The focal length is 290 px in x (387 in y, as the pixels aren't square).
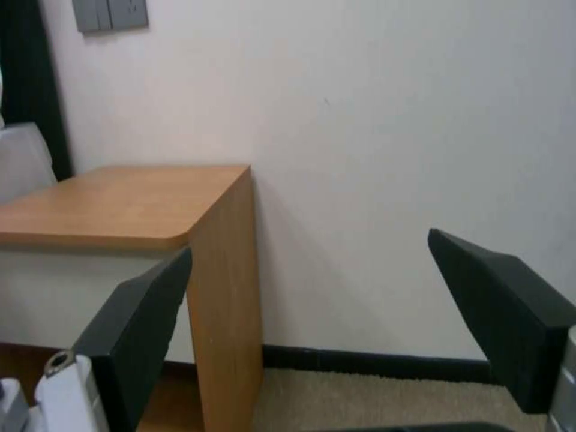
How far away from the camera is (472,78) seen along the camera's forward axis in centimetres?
57.9

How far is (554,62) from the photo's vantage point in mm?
551

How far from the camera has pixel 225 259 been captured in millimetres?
529

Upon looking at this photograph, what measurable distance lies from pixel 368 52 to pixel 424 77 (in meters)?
0.121

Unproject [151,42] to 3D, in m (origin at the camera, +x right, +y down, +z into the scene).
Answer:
(-0.309, -0.294, 0.652)

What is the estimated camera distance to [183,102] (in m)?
0.677

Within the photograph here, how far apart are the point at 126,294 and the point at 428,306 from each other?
759 millimetres

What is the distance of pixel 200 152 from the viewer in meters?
0.702

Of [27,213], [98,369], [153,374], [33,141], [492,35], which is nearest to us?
[98,369]

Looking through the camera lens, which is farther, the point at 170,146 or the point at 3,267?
the point at 170,146

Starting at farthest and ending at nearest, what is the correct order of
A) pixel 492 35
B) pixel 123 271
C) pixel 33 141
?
pixel 33 141 → pixel 492 35 → pixel 123 271

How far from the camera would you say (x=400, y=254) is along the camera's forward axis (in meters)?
0.696

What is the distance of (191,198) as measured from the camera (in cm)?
50.3

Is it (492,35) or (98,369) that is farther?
(492,35)

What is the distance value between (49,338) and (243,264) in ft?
1.133

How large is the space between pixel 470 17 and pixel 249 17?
1.429 feet

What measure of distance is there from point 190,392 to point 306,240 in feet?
1.253

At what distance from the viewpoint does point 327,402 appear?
0.736 meters

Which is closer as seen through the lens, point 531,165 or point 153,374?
point 153,374

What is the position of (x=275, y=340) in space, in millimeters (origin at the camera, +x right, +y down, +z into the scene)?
(-37, 260, 818)

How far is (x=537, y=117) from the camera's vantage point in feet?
1.901

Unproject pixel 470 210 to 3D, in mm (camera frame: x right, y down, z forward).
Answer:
(404, -10, 646)

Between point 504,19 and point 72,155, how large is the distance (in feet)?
3.296
